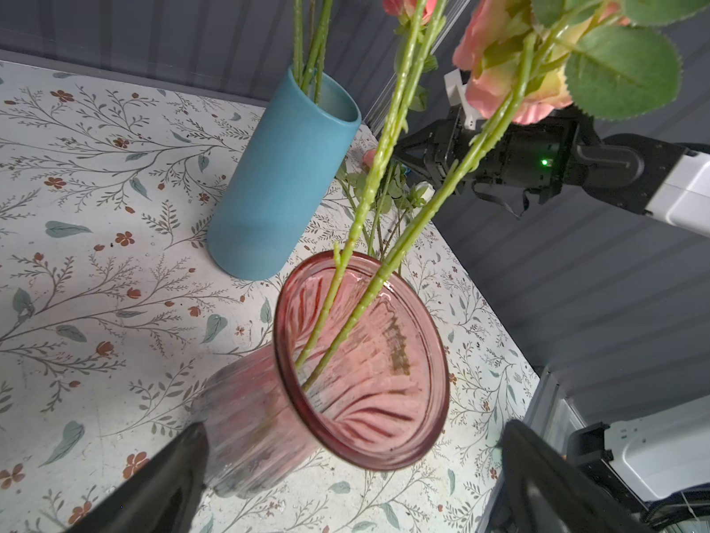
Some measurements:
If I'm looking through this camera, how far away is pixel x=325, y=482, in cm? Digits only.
30.4

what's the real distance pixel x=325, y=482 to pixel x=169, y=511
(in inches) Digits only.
10.6

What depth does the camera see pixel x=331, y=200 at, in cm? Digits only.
54.4

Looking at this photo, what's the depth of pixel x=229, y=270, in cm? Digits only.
34.7

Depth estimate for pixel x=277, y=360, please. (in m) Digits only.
0.114

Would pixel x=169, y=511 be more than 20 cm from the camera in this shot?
no

